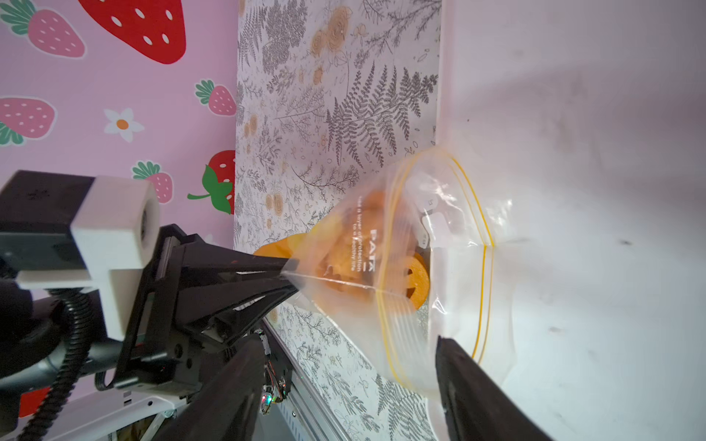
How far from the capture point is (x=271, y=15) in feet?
1.384

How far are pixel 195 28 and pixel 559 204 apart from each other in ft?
2.387

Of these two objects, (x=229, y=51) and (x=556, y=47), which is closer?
(x=556, y=47)

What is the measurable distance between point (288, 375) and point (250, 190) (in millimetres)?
348

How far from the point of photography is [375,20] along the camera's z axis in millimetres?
253

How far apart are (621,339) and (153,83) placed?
0.767 m

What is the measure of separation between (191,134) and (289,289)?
0.594 metres

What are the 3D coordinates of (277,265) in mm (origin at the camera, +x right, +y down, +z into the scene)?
(-49, 32, 170)

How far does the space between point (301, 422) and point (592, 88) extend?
0.525 metres

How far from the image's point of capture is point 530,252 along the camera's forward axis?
0.163 meters

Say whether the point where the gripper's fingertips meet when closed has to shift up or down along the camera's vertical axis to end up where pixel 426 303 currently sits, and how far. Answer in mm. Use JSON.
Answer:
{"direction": "down", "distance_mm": 24}

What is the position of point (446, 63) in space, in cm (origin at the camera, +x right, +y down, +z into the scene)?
(7.9, -11.6, 20.1)

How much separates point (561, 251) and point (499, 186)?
52 mm

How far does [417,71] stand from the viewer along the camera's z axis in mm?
221

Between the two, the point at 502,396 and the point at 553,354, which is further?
the point at 553,354

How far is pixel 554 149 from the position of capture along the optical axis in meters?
0.151

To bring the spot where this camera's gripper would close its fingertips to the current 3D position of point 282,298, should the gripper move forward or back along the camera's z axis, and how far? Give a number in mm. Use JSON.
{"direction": "forward", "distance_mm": 81}

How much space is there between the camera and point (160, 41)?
0.520m

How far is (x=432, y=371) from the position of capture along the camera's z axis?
21.3cm

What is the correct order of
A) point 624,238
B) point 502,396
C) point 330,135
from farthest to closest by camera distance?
point 330,135, point 624,238, point 502,396

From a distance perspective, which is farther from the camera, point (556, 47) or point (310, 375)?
point (310, 375)

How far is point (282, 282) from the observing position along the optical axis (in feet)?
0.549

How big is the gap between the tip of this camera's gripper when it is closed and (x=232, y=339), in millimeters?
126

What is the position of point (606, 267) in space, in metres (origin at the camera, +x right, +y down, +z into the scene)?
(0.143, 0.027, 0.137)

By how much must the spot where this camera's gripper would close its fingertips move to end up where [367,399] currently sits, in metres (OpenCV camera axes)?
(0.022, 0.154, 0.200)

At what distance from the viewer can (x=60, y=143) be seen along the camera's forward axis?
18.41 inches

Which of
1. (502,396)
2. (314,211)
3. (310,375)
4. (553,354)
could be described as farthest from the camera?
(310,375)
